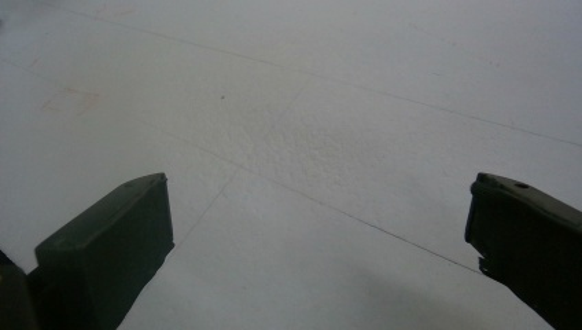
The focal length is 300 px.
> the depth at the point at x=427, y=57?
220 mm.
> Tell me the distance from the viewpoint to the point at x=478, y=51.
216 mm.
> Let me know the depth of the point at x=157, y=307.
144 mm.
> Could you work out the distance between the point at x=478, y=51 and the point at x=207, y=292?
240 mm.
